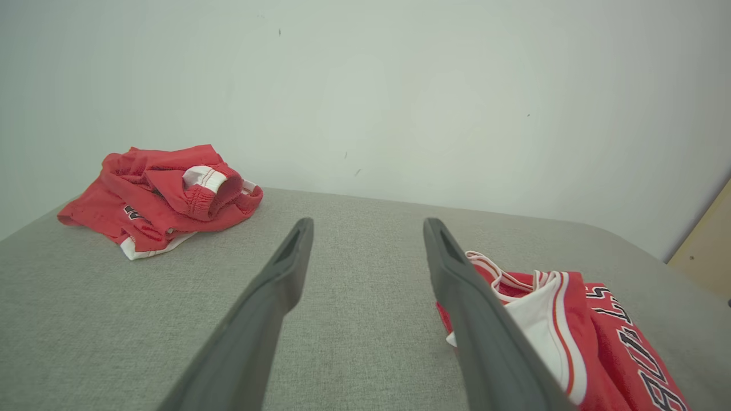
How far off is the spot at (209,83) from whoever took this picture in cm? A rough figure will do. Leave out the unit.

49

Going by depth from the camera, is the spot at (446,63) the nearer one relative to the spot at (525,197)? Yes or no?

yes

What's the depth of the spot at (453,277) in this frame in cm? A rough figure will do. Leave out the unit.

8

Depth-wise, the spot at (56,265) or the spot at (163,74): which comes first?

spot at (56,265)

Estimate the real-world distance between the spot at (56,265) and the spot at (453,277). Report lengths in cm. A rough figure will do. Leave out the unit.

35

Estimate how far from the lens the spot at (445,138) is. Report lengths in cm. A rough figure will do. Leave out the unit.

61

